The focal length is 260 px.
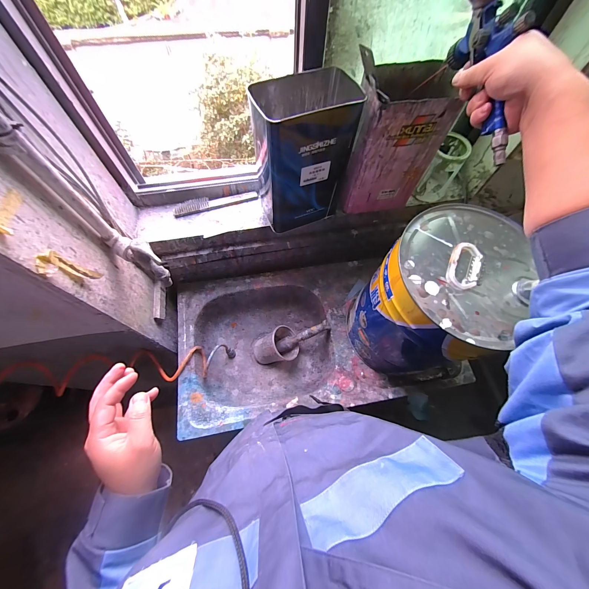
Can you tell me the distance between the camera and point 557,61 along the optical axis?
0.25 m

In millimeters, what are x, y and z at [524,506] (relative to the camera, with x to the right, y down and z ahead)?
(145, 134, 163)

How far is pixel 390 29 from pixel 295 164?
26.1 centimetres

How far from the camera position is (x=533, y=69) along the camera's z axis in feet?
0.86

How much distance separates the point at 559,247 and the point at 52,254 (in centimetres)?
58.0

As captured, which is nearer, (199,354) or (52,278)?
(52,278)

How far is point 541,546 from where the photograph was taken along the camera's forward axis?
14.7 cm

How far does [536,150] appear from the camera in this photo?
0.27 meters

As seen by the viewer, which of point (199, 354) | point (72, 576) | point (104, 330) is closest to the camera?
point (72, 576)

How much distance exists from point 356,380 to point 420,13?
28.00 inches

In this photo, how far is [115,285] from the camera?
47.1 cm

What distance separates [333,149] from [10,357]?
0.78 metres

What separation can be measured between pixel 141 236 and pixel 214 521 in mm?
552

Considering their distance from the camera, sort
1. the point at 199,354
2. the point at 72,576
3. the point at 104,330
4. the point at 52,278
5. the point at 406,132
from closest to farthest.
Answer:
the point at 72,576
the point at 52,278
the point at 406,132
the point at 104,330
the point at 199,354

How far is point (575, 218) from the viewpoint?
24.2cm

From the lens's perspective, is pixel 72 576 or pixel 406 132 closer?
pixel 72 576

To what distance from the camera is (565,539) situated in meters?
0.14

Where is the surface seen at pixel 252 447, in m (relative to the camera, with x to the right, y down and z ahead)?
(-0.050, 0.182, 0.307)

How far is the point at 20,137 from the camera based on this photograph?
0.29m

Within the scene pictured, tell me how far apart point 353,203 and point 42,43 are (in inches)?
22.33

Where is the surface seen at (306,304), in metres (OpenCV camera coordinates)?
(0.037, 0.032, 0.820)

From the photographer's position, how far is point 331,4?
0.39 meters
